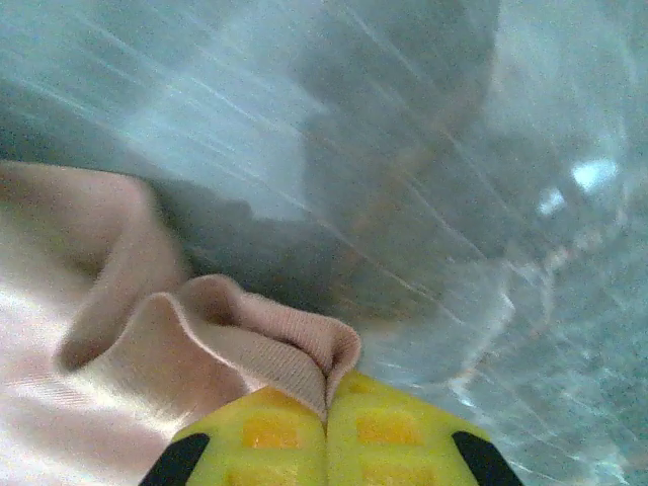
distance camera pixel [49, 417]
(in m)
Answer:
0.127 m from the camera.
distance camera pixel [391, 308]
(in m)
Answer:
0.097 m from the camera.
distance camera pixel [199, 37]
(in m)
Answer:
0.076 m from the camera.
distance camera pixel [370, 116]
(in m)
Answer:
0.077 m from the camera.
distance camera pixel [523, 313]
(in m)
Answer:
0.092 m from the camera.
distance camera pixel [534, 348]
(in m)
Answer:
0.095 m from the camera.
